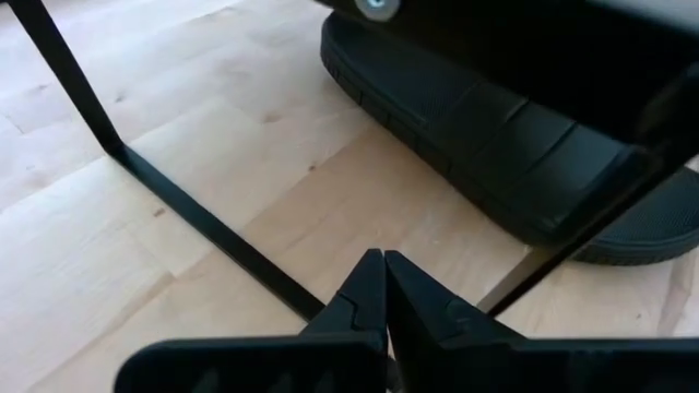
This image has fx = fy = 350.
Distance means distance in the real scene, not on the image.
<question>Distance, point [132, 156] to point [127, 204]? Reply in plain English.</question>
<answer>The estimated distance from point [127, 204] to point [132, 156] is 0.035 m.</answer>
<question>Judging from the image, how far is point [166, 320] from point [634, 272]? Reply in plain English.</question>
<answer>Point [166, 320] and point [634, 272] sit about 0.243 m from each other.</answer>
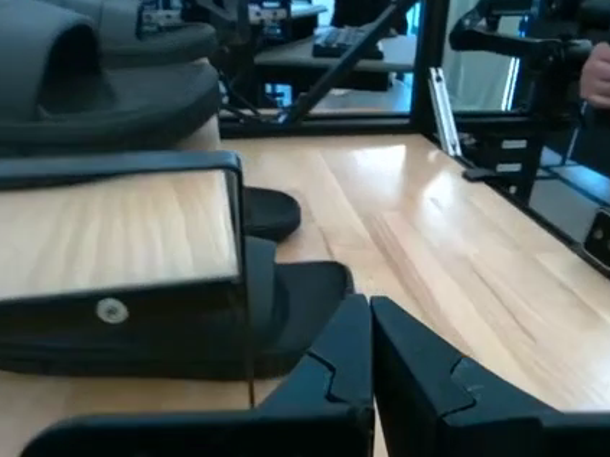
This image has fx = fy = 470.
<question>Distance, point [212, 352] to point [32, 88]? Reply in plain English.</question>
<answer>The estimated distance from point [32, 88] to point [212, 352] is 0.170 m.</answer>
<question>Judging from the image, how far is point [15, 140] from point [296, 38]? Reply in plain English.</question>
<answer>Point [15, 140] and point [296, 38] sit about 1.148 m from each other.</answer>
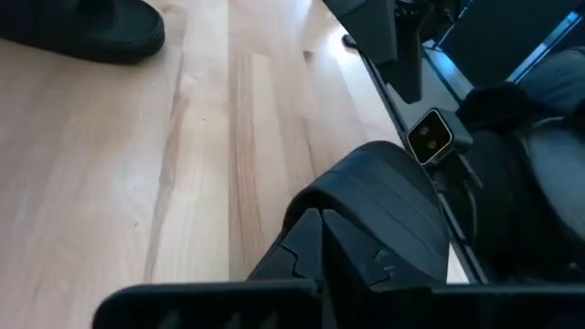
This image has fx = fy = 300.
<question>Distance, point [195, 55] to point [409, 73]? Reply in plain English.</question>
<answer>The estimated distance from point [409, 73] to point [195, 55] is 0.214 m.</answer>
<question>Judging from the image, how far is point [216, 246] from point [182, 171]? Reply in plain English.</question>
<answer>Point [216, 246] and point [182, 171] sit about 0.063 m from each other.</answer>
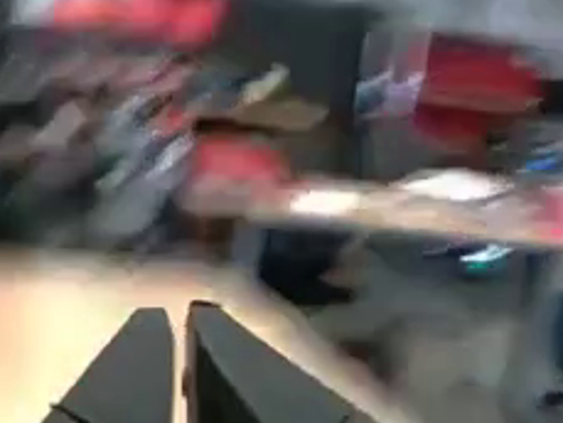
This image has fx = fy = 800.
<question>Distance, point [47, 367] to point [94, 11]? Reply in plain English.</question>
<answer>The estimated distance from point [94, 11] to point [47, 367] is 1.980 m.</answer>
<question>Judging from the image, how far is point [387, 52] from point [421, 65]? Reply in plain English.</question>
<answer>Point [387, 52] and point [421, 65] sit about 0.193 m from each other.</answer>
